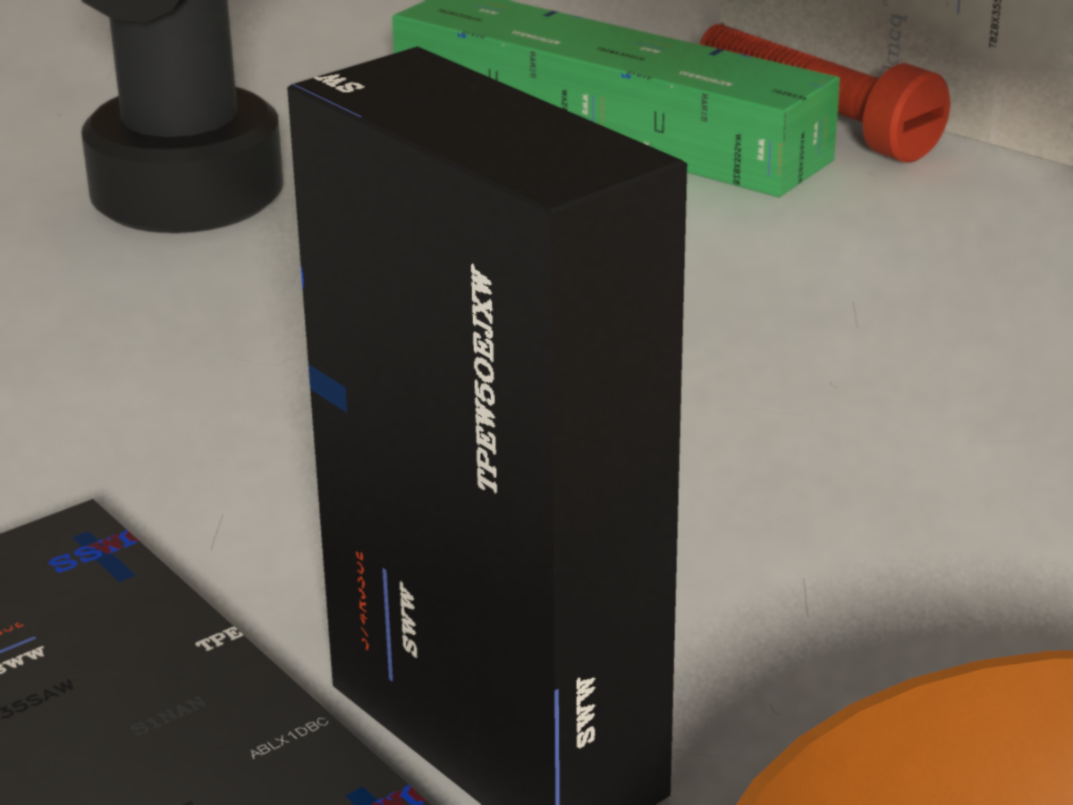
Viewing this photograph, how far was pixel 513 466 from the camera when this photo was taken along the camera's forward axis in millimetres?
454

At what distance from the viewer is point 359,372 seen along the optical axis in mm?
491

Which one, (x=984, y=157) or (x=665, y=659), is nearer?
(x=665, y=659)

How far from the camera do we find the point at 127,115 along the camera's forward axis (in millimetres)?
803

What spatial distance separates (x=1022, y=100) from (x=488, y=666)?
456 millimetres

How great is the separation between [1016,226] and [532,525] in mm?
403

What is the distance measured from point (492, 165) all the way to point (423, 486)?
0.09m

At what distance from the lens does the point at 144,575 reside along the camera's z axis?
1.895 ft

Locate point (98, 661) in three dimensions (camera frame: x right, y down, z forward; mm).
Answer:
(-114, 67, 544)

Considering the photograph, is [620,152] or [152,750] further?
[152,750]

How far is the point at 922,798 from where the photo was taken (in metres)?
0.45

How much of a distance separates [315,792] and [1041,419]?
0.961 ft

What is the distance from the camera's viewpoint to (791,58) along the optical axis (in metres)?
0.88

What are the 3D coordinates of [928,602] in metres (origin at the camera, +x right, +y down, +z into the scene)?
(0.111, 0.056, 0.590)

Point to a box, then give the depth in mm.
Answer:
(645, 87), 843 mm

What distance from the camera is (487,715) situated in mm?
499

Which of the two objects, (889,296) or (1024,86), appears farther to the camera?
(1024,86)

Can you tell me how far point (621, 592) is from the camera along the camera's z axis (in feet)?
1.56
